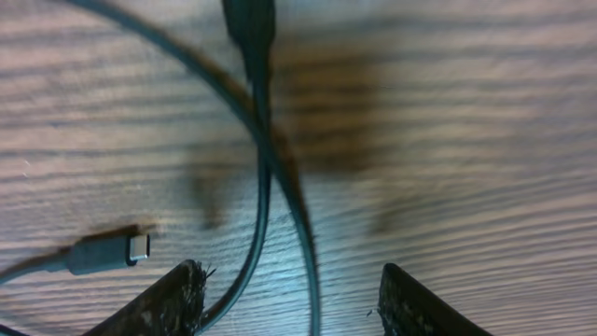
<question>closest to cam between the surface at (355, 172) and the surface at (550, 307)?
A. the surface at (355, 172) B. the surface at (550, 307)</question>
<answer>A.</answer>
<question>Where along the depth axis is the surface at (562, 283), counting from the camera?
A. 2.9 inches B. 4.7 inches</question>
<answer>B.</answer>
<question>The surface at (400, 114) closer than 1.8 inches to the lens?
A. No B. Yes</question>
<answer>A.</answer>
